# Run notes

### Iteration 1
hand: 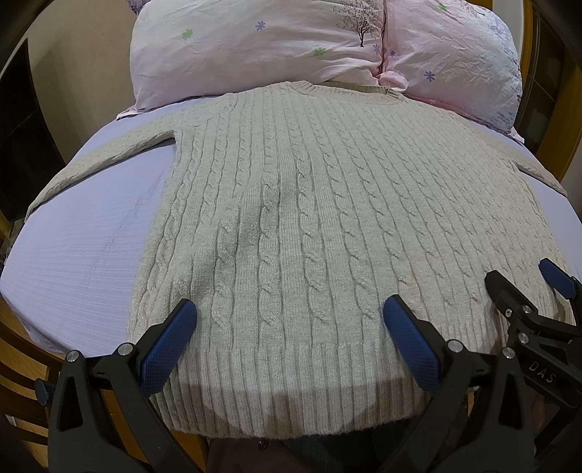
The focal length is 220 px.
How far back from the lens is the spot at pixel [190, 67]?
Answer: roughly 31.0 centimetres

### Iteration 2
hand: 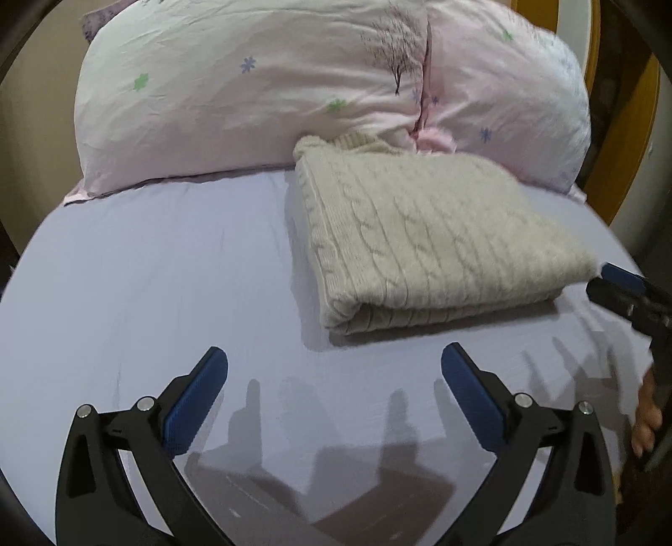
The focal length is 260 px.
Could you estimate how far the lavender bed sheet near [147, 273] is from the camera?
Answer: roughly 21.6 centimetres
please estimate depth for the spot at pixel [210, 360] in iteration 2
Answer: roughly 10.3 centimetres
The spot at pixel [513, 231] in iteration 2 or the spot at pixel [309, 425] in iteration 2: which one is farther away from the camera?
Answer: the spot at pixel [513, 231] in iteration 2
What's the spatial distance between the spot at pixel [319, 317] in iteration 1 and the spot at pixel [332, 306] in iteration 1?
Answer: roughly 0.8 centimetres
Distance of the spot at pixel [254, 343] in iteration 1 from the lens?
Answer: roughly 9.8 centimetres
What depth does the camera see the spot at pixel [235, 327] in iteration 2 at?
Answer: roughly 18.2 centimetres
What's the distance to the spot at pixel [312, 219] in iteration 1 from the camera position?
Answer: roughly 14.0 centimetres
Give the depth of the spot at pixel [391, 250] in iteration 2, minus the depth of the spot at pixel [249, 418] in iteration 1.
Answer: 9.1 centimetres
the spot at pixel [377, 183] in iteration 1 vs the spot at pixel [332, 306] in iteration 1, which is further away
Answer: the spot at pixel [377, 183] in iteration 1
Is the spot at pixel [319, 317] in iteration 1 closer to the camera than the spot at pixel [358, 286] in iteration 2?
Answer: yes
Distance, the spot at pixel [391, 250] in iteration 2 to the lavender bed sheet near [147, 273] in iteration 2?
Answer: roughly 23.2 centimetres
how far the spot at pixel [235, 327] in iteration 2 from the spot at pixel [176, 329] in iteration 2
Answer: roughly 5.1 centimetres
